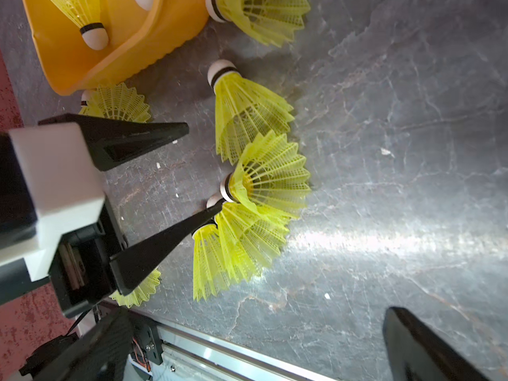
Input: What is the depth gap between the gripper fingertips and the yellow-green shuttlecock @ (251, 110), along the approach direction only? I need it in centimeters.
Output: 14.4 centimeters.
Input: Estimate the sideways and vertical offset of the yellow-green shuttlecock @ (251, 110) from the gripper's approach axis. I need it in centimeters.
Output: 0.5 centimeters to the left; 3.6 centimeters up.
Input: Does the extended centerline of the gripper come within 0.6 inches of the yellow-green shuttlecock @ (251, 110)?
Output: No.
